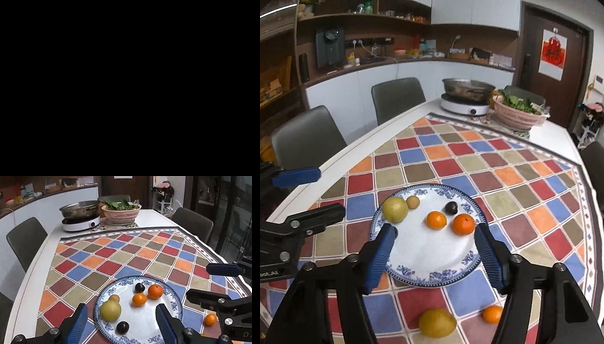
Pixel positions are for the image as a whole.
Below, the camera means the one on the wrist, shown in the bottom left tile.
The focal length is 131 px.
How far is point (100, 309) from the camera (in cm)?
27.7
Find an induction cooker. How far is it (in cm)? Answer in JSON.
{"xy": [81, 217], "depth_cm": 68.2}
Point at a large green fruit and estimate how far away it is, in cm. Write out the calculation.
Pixel: (110, 311)
Edges: (99, 309), (121, 312)
Size in pixels = sqrt((121 - 99)^2 + (312 - 309)^2) = 22 px
True size ≈ 4.8 cm
Distance from the camera = focal length * true size / size in pixels = 131 * 4.8 / 22 = 28.6 cm
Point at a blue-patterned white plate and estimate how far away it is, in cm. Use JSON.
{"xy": [144, 332], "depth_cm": 26.5}
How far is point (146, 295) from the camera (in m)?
0.35
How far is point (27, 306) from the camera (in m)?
0.32
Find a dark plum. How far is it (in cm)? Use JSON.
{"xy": [139, 287], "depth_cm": 34.6}
